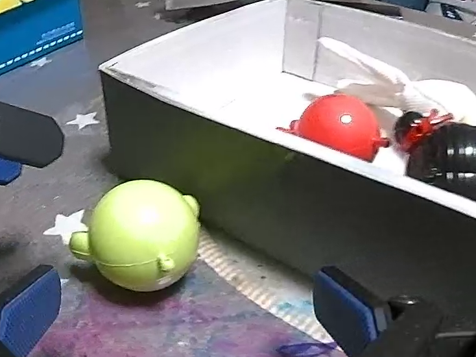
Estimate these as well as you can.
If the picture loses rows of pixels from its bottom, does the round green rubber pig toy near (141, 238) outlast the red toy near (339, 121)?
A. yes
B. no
B
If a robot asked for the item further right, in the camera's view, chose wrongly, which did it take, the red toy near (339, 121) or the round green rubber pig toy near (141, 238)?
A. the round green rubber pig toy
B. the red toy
A
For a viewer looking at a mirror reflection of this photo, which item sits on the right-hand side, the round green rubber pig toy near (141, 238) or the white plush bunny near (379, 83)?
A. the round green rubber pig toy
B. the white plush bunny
A
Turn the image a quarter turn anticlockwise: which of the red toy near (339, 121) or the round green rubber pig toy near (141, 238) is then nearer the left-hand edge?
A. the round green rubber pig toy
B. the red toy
B
